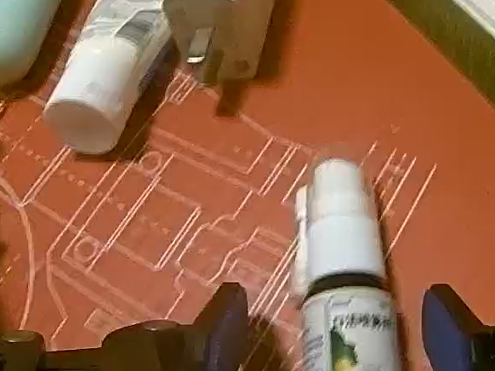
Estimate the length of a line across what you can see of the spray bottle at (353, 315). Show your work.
Physical size ~ 2.2 cm
Opposite edges: (300, 321), (398, 310)
Size in the image = sqrt((398 - 300)**2 + (321 - 310)**2) = 99 px
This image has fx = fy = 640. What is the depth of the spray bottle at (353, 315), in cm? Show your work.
Depth = focal length * physical size / size in the image = 640 * 2.2 / 99 = 14.2 cm
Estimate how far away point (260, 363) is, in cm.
16.7
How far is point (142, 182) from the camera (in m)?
0.206
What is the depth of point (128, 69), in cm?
20.7
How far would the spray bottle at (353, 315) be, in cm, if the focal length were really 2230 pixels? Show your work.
Depth = focal length * physical size / size in the image = 2230 * 2.2 / 99 = 49.6 cm
